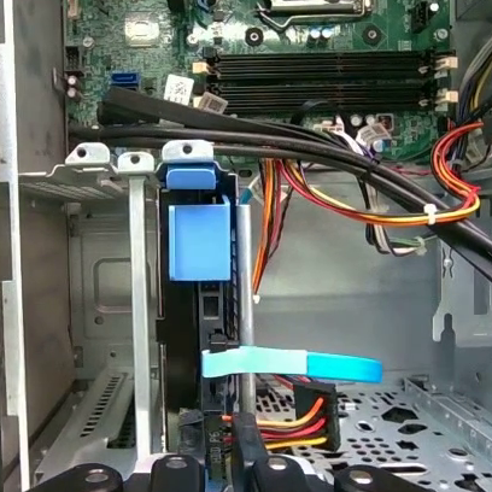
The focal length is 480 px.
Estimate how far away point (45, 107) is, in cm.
26.7
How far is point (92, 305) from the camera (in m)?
0.319
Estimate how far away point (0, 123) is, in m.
0.153
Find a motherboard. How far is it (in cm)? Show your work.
Pixel: (274, 29)
Edges: (65, 54), (439, 54)
Size in the image = 439 − 65 = 374 px
Real size ≈ 23.0 cm
Distance from the camera = focal length × real size / size in the image = 480 × 23.0 / 374 = 29.5 cm
